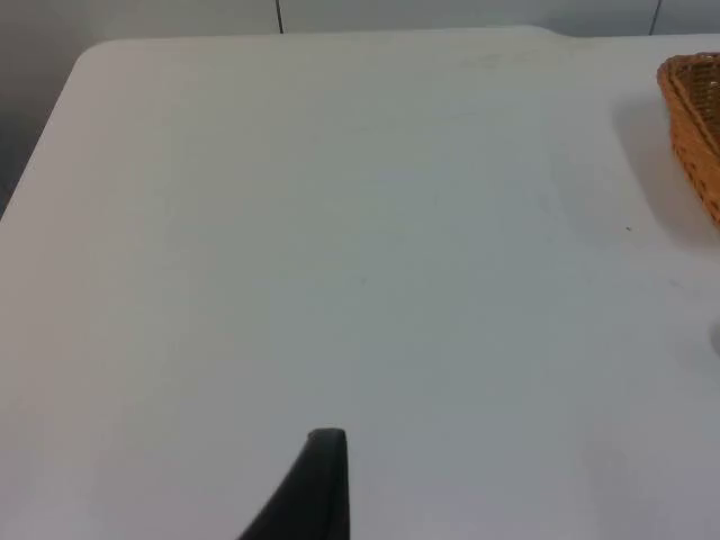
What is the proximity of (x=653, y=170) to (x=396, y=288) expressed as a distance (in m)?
0.253

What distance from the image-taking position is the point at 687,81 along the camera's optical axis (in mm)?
584

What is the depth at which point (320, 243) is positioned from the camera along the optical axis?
1.772ft

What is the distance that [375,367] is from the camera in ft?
1.517

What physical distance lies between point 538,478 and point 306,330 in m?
0.181

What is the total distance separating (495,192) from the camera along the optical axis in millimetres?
574

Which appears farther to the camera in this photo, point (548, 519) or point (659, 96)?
point (659, 96)

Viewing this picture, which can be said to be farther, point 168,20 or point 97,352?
point 168,20

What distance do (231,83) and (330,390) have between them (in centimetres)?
37.4

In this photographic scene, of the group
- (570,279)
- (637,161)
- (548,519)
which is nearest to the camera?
(548,519)

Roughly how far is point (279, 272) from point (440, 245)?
0.414 ft

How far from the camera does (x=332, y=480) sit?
94mm

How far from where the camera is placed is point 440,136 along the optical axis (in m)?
0.626

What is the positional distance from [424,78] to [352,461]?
41.7 centimetres

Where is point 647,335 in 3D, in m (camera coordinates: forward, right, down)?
(0.476, 0.193, 0.036)

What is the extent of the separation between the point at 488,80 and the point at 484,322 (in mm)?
301

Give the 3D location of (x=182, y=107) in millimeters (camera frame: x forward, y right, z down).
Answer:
(663, -174, -167)

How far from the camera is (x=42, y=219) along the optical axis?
56.3 cm

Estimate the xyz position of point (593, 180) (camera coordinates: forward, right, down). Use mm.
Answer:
(580, 191, -85)

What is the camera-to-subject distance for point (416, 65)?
701 mm

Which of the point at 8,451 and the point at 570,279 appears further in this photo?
the point at 570,279

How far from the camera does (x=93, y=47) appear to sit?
73.7 cm

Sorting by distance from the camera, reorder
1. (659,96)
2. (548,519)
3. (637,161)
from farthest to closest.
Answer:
(659,96) → (637,161) → (548,519)
